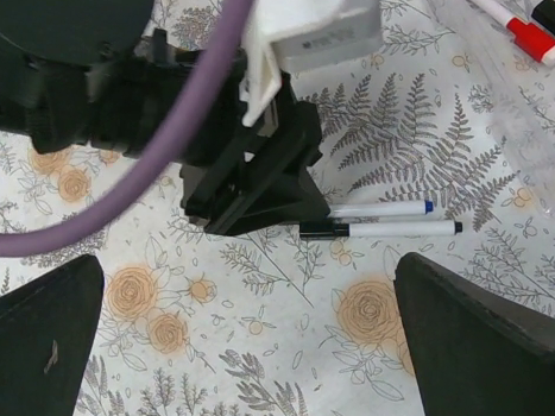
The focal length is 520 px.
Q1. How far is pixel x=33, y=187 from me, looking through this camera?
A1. Approximately 0.418 m

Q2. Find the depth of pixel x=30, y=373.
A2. Approximately 0.099 m

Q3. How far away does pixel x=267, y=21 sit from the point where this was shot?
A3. Approximately 0.189 m

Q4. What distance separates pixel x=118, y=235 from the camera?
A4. Approximately 0.388 m

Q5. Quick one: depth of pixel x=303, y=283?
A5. Approximately 0.351 m

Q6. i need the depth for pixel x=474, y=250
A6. Approximately 0.335 m

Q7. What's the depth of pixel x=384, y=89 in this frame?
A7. Approximately 0.378 m

